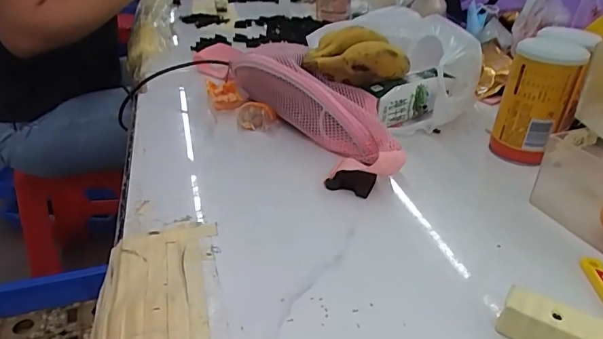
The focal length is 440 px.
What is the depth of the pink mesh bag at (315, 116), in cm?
54.9
